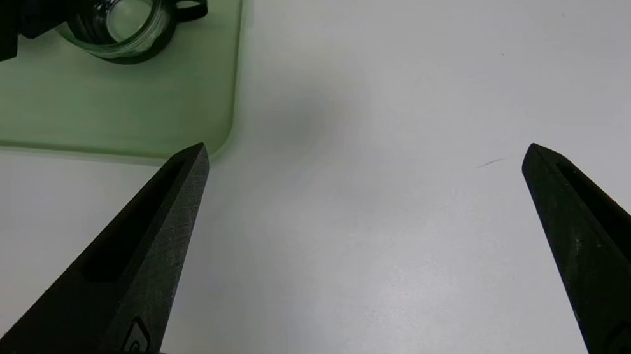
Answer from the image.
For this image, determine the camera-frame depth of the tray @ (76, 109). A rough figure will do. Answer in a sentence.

The z-distance from the camera to the tray @ (76, 109) is 32 centimeters.

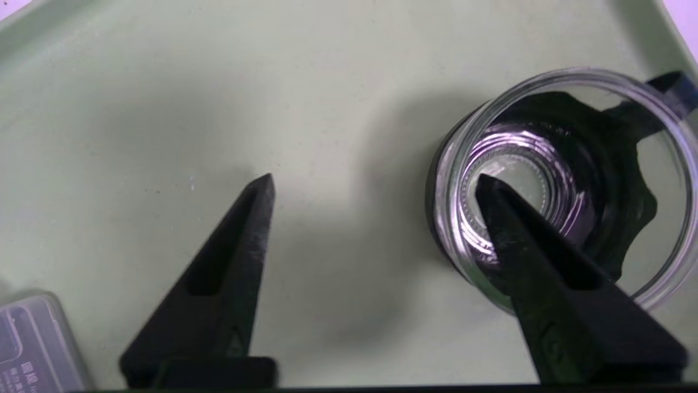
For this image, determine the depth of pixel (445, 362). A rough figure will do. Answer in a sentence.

The z-distance from the camera to pixel (445, 362) is 15 centimeters.

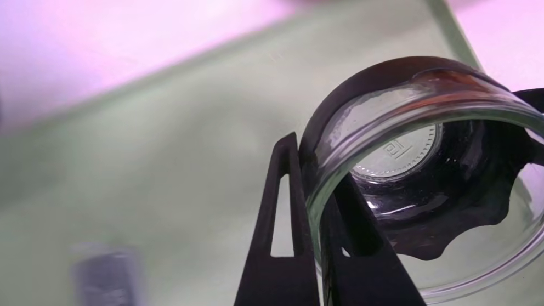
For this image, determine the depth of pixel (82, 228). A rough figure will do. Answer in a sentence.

The z-distance from the camera to pixel (82, 228) is 23 centimeters.

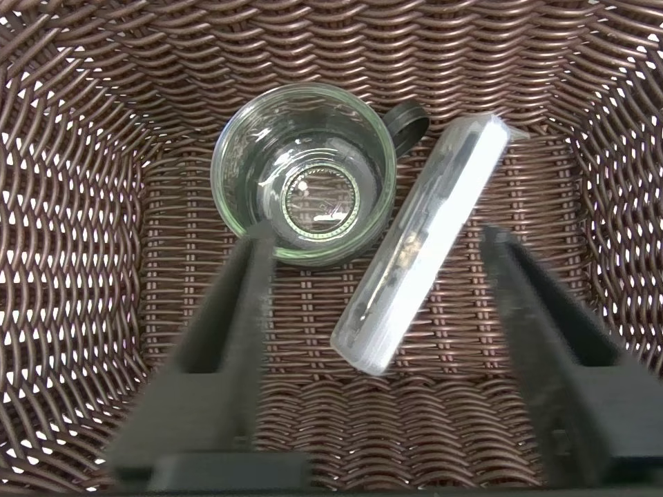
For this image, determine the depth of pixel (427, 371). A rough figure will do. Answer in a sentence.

The z-distance from the camera to pixel (427, 371) is 22 centimeters.

